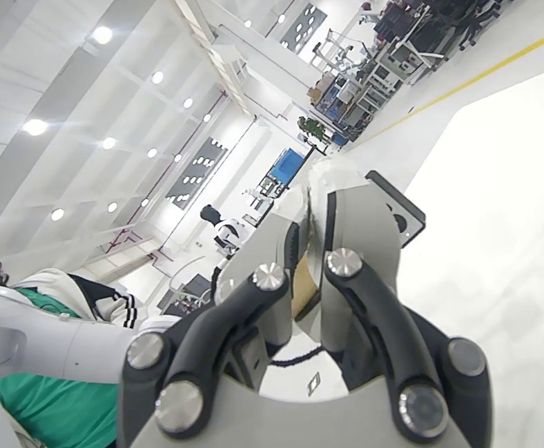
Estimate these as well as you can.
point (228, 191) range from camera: 6.8 m
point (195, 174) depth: 6.8 m
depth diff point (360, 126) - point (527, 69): 4.5 m
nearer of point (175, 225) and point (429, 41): Point (429, 41)
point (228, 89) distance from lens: 6.5 m
